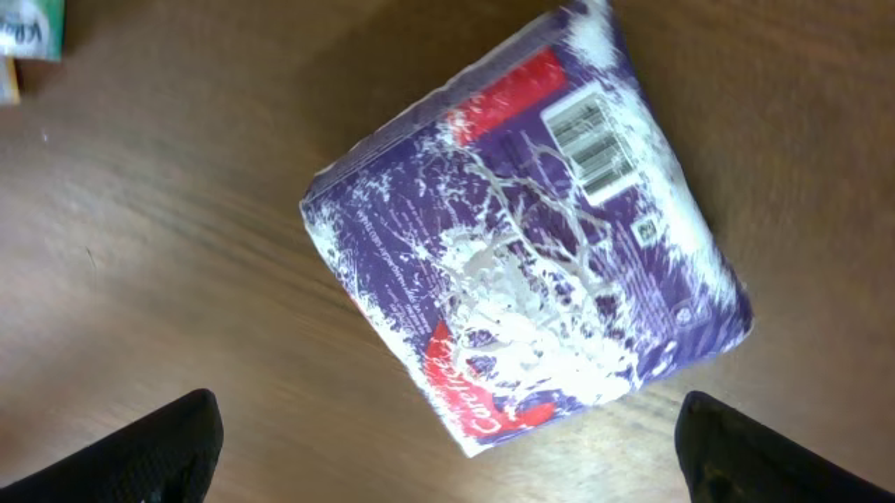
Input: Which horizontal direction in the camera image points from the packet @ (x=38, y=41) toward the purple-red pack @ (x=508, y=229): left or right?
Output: right
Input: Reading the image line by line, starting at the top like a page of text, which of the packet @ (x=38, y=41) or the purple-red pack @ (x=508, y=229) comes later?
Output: the purple-red pack
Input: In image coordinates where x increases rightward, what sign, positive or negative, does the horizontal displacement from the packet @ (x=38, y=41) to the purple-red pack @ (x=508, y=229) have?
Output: positive
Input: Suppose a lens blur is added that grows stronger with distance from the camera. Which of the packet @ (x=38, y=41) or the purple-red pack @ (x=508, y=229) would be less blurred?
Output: the purple-red pack
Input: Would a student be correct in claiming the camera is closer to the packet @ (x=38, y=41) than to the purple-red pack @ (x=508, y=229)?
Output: no
